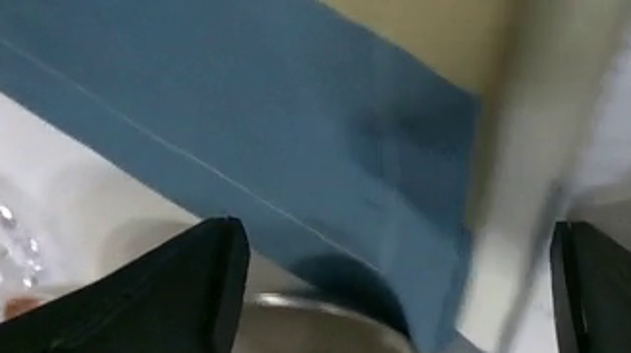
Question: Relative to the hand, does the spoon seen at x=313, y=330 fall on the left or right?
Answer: left

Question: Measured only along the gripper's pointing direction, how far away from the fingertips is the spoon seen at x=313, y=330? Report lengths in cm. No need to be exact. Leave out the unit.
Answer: 1

